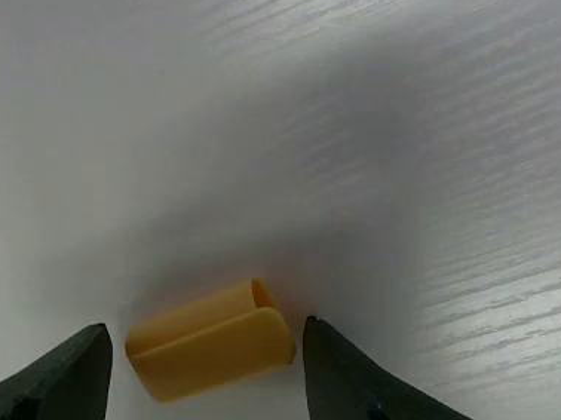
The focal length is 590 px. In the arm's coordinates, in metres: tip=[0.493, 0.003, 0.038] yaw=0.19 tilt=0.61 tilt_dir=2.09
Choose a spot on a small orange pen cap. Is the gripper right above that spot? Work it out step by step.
Small orange pen cap: at (207, 337)
Where the gripper would land: (206, 333)
Gap right in the picture ≈ 0.002 m
Gap up in the picture ≈ 0.003 m
Picture right, in the arm's axes = (cos(yaw), sin(yaw)) = (cos(0.19), sin(0.19)) = (0.982, 0.189)
Picture up, in the arm's axes = (-sin(yaw), cos(yaw)) = (-0.189, 0.982)
Move = gap right * picture right + gap up * picture up = 0.002 * (0.982, 0.189) + 0.003 * (-0.189, 0.982) = (0.001, 0.003) m
Target = tip + move = (0.493, 0.003) + (0.001, 0.003) = (0.494, 0.006) m
Length of the move = sqrt(0.001^2 + 0.003^2) = 0.003 m
Lined up (within 0.02 m)? 0.003 < 0.02, so yes
